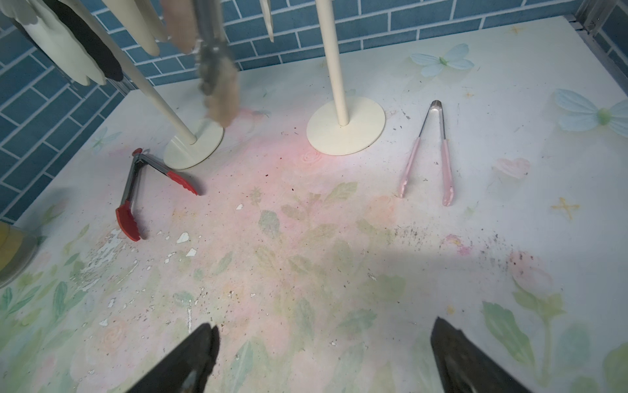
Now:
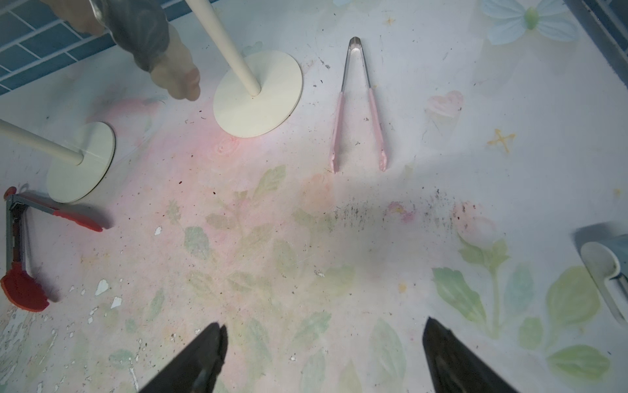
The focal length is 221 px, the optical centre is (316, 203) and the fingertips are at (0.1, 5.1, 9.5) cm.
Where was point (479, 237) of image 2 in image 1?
[534, 286]
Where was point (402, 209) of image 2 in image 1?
[459, 242]
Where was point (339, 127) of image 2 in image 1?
[412, 164]
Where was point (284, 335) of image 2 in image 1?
[329, 320]
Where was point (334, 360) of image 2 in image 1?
[373, 357]
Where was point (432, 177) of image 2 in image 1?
[492, 222]
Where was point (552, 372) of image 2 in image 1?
out of view
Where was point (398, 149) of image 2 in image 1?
[463, 192]
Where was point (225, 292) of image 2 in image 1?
[284, 269]
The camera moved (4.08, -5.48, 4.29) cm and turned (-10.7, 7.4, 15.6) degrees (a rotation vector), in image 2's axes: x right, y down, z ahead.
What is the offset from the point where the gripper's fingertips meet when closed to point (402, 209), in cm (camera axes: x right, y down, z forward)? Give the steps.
In image 1: (459, 242)
Lens distortion: small
Corrected for the turn = (459, 242) rotated by (10.7, -7.4, -15.6) degrees = (421, 166)
Shift in y = 166 - 209 = -43 px
Pixels from centre = 166 - 203 = -37 px
Depth = (focal length * move down - pixels from centre * move ahead) / shift = (221 * (-5.48) - (-37) * 4.29) / (-43) = (-1211.08 - (-158.73)) / (-43) = -1052.35 / (-43) = 24.5 cm
Right of the camera = (x - centre x) * depth / focal length = (402 - 316) * 24.5 / 221 = 9.5 cm
Down from the camera = (y - centre y) * depth / focal length = (209 - 203) * 24.5 / 221 = 0.7 cm
Offset = (right, down, depth) - fingertips = (9.5, 0.7, 24.5) - (0.1, 5.1, 9.5) = (9.4, -4.4, 15.0) cm
Between the fingers? no
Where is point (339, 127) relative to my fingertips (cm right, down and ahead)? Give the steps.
In image 1: (412, 164)
Lens distortion: small, but non-square pixels can throw off triangulation
Depth ≈ 27.2 cm
Right of the camera ≈ 2.8 cm
Down from the camera ≈ -8.7 cm
Offset = (right, down, depth) - fingertips = (2.8, -8.7, 27.2) - (0.1, 5.1, 9.5) = (2.7, -13.8, 17.7) cm
Between the fingers? no
